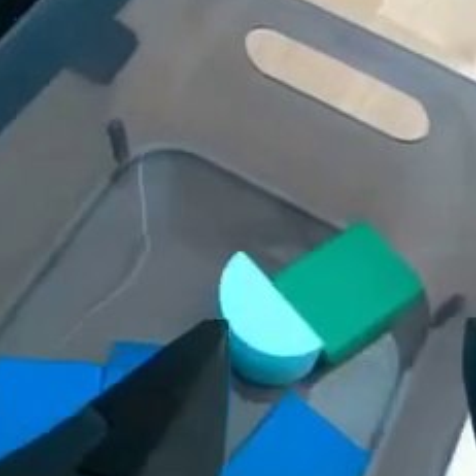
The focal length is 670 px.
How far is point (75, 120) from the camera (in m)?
0.239
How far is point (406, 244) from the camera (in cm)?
23.6
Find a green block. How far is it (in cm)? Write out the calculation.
Position in the image: (351, 285)
Edge pixels: (322, 246), (381, 332)
Apparent span = √((381 − 322)² + (332 − 246)²) = 104 px
True span ≈ 3.1 cm
Distance = focal length × true span ÷ apparent span = 670 × 3.1 ÷ 104 = 20.0 cm
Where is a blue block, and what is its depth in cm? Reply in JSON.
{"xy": [291, 474], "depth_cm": 17.1}
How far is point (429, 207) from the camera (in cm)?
24.4
